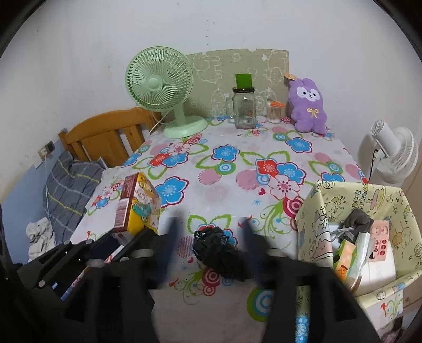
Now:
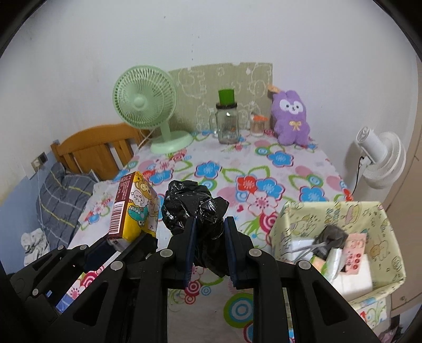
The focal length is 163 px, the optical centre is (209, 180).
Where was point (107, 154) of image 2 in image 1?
[117, 140]
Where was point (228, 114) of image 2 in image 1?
[245, 98]
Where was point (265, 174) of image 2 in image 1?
[285, 159]
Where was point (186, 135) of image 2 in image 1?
[201, 120]
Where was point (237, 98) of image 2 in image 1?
[254, 83]
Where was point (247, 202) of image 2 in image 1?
[268, 186]
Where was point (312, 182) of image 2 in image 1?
[332, 168]
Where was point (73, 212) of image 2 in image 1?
[80, 199]
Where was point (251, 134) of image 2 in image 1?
[268, 120]
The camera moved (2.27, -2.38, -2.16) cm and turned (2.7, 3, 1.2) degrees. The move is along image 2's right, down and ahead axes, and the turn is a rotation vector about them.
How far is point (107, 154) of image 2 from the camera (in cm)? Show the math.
Same point in image 1: (117, 140)
Lens distortion: too large to triangulate
Depth by eye ≈ 79.4 cm
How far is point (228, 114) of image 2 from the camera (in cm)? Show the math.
Same point in image 1: (245, 98)
Lens distortion: too large to triangulate
Depth by eye ≈ 48.8 cm
